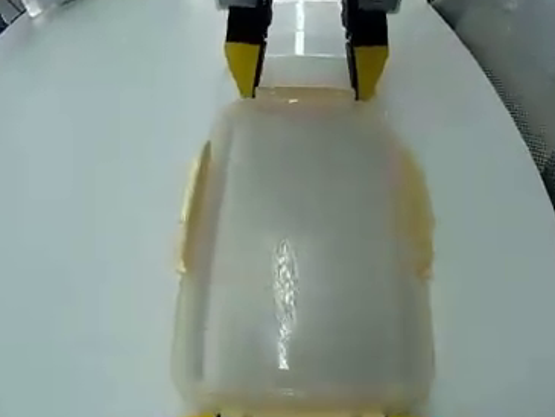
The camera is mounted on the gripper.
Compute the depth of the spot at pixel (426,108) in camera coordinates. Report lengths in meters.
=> 0.203
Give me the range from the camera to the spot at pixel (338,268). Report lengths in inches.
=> 5.5
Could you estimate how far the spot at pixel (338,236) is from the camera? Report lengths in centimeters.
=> 14.9
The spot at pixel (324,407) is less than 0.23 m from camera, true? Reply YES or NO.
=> YES
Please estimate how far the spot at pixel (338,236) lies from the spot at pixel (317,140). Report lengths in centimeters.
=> 6.2
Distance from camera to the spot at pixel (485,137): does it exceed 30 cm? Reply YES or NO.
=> NO
